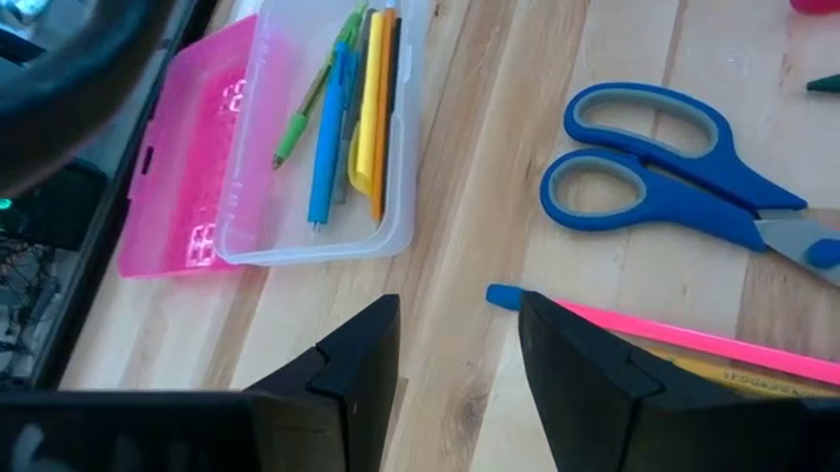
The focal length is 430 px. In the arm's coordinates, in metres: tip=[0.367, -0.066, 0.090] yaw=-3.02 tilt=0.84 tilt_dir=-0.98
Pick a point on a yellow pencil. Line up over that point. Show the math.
Yellow pencil: at (769, 384)
Going straight down, the gripper lands at: (545, 355)
Error right in the picture: about 0.078 m
Error up in the picture: about -0.016 m
Picture right, in the arm's axes = (cos(yaw), sin(yaw)) = (cos(-3.02), sin(-3.02)) = (-0.993, -0.121)
Picture up, in the arm's axes = (-sin(yaw), cos(yaw)) = (0.121, -0.993)
Move = error right * picture right + error up * picture up = 0.078 * (-0.993, -0.121) + (-0.016) * (0.121, -0.993) = (-0.079, 0.006) m
Target = tip + move = (0.367, -0.066) + (-0.079, 0.006) = (0.288, -0.060) m
Distance to move = sqrt((-0.079)^2 + 0.006^2) = 0.079 m
Lined up before the move (within 0.02 m)? 0.079 >= 0.02, so no
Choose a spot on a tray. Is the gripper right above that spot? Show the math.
Tray: at (322, 144)
Going straight down, the gripper lands at: (545, 355)
Error right in the picture: about -0.124 m
Error up in the picture: about 0.136 m
Picture right, in the arm's axes = (cos(yaw), sin(yaw)) = (cos(-3.02), sin(-3.02)) = (-0.993, -0.121)
Picture up, in the arm's axes = (-sin(yaw), cos(yaw)) = (0.121, -0.993)
Move = error right * picture right + error up * picture up = -0.124 * (-0.993, -0.121) + 0.136 * (0.121, -0.993) = (0.140, -0.120) m
Target = tip + move = (0.367, -0.066) + (0.140, -0.120) = (0.507, -0.186) m
Distance to move = sqrt(0.140^2 + (-0.120)^2) = 0.184 m
Lined up (within 0.02 m)? 0.184 >= 0.02, so no
